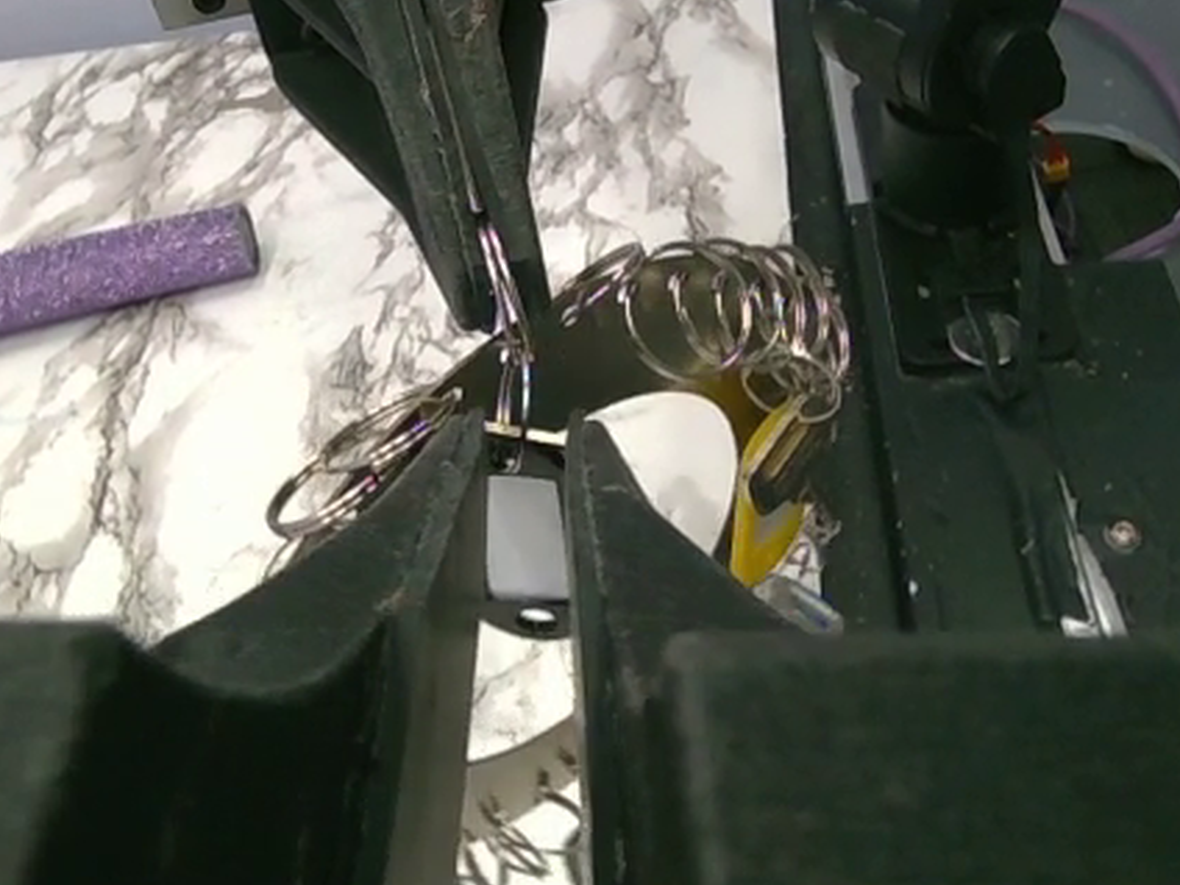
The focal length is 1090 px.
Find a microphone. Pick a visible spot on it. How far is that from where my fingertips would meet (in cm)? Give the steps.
Where the fingertips would meet: pixel (525, 448), depth: about 14.9 cm
Microphone: pixel (37, 276), depth: about 54.4 cm
Forward = object depth - fingertip depth = 54.4 - 14.9 = 39.5 cm
Right of the fingertips: about -26.2 cm
Down from the fingertips: about -3.6 cm
Total distance = sqrt(forward^2 + right^2 + down^2) = sqrt(39.5^2 + (-26.2)^2 + (-3.6)^2) = 47.5 cm
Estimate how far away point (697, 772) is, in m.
0.034
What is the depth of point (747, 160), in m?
0.563
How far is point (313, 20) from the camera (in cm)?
16.6
